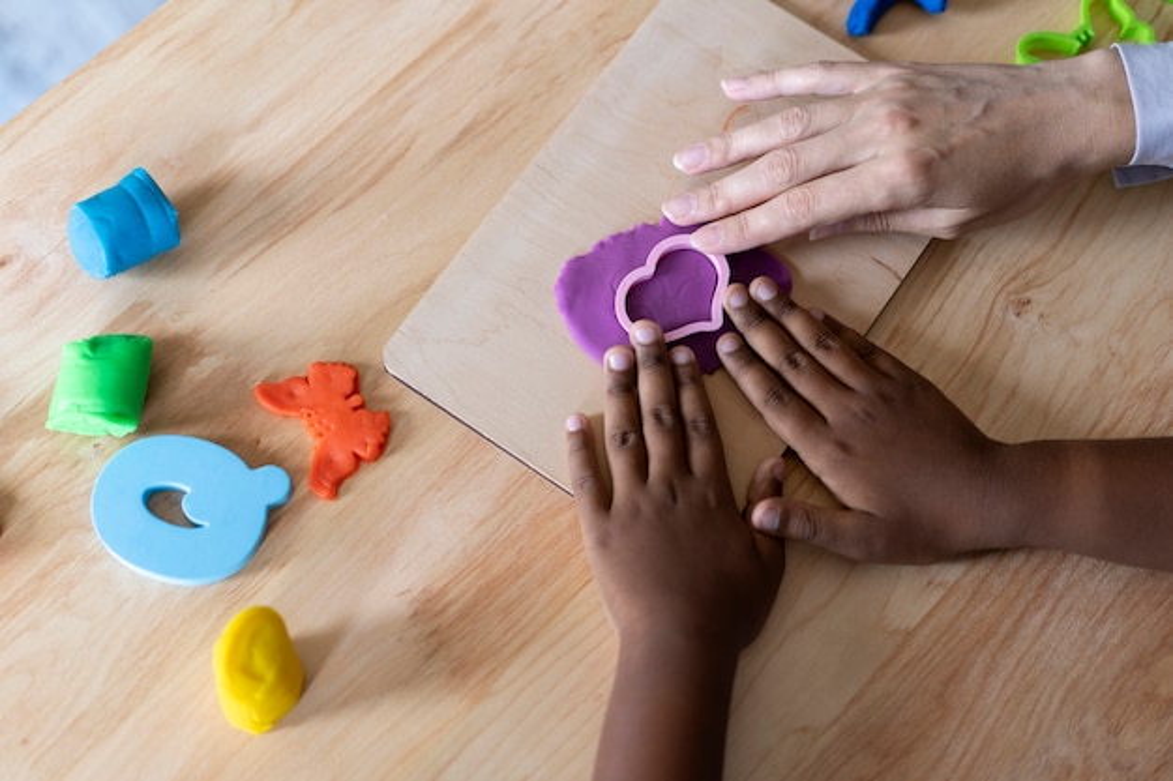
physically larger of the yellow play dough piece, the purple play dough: purple play dough
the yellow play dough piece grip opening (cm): 3.2
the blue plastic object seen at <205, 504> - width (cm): 7.6
